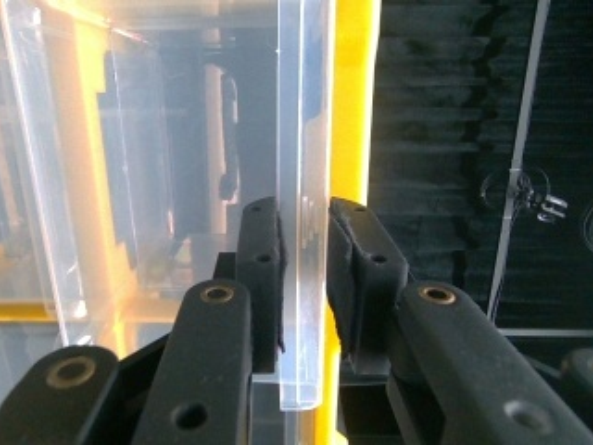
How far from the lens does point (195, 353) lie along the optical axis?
0.188 ft

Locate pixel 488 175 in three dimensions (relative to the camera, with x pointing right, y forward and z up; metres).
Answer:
(0.943, 2.044, 0.233)

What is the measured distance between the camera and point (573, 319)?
220.3 cm

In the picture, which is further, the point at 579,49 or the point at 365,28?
the point at 579,49

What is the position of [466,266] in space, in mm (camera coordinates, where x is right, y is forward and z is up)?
(872, 2136, -226)

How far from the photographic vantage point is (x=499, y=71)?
196.5cm

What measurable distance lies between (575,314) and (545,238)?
18.07 inches

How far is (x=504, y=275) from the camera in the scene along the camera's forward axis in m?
2.163

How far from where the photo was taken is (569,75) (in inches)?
77.11

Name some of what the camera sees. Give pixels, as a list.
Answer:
- clear plastic drawer wall (301, 279)

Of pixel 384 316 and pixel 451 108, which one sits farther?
pixel 451 108

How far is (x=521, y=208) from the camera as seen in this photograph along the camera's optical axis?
2.058 meters

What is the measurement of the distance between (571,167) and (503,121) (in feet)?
1.334

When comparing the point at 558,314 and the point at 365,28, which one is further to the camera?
the point at 558,314

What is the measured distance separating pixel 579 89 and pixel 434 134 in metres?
0.684

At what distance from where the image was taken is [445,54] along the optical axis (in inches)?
76.72

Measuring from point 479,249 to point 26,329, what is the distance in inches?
87.13

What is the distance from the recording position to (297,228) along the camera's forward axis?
0.096 m
